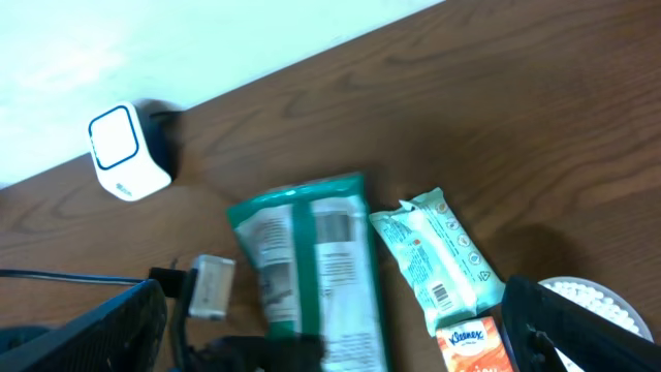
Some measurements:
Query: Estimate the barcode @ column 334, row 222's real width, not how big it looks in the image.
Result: approximately 0.037 m
